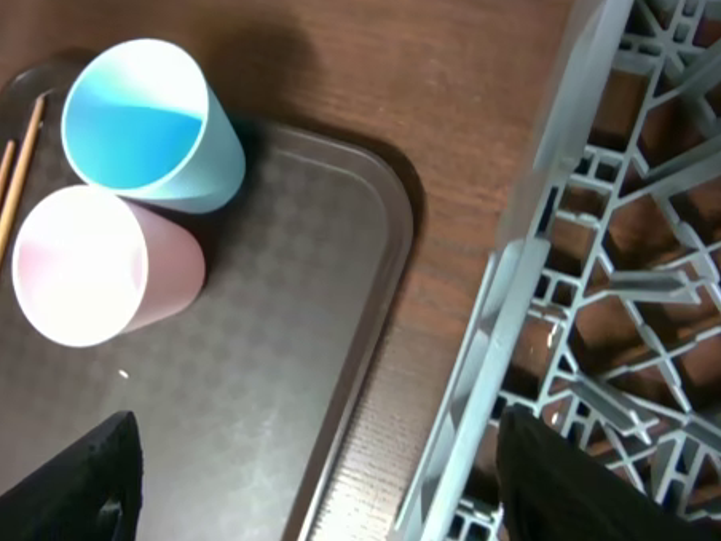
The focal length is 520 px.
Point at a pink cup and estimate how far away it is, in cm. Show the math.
Pixel: (99, 305)
Edges: (67, 345), (137, 205)
Apparent size = √((137 - 67)² + (345 - 205)²) = 157 px
Physical size ≈ 7.5 cm
Depth = focal length · physical size / apparent size = 520 · 7.5 / 157 = 24.8 cm
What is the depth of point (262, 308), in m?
0.314
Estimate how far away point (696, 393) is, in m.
0.257
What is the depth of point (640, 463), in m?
0.251
